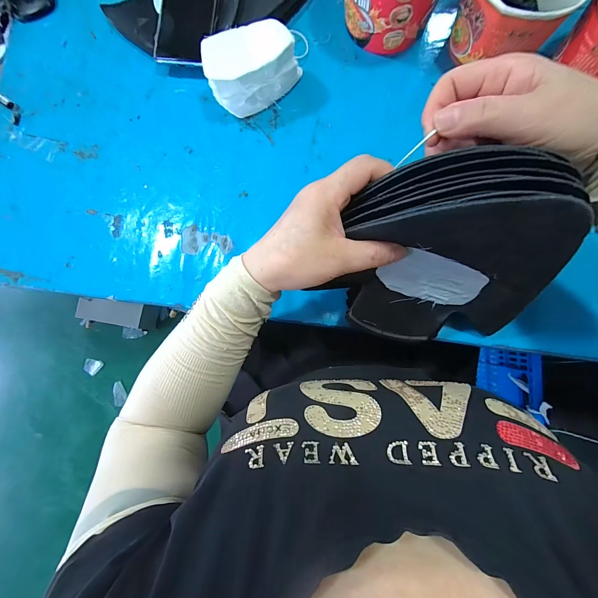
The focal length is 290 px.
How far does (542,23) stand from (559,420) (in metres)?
0.901

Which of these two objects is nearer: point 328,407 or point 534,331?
point 328,407

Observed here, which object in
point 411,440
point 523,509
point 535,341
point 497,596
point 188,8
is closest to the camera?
point 497,596

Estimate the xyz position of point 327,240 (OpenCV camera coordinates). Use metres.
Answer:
(0.021, -0.042, 0.213)

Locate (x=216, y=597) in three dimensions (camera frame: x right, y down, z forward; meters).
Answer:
(-0.037, 0.135, 0.133)

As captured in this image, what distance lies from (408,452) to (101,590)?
17.7 cm

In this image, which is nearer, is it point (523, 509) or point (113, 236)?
point (523, 509)

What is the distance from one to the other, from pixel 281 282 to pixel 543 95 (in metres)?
0.194

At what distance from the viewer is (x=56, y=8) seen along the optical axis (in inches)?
15.55

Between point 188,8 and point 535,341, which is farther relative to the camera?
point 188,8

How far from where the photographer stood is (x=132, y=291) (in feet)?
1.173

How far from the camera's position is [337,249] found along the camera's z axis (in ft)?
0.697

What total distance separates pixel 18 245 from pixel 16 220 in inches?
1.18

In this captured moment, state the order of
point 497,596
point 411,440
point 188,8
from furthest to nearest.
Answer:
point 188,8
point 411,440
point 497,596

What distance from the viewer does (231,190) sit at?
36.2cm

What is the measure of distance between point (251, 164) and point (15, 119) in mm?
318

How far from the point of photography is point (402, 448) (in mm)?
185

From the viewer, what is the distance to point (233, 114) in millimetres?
366

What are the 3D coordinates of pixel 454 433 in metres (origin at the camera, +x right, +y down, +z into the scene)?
(0.099, 0.086, 0.187)

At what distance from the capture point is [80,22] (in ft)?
1.280

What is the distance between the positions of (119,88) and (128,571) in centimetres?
49.7

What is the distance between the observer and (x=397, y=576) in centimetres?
13.2

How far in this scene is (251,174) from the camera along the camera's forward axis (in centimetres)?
36.3
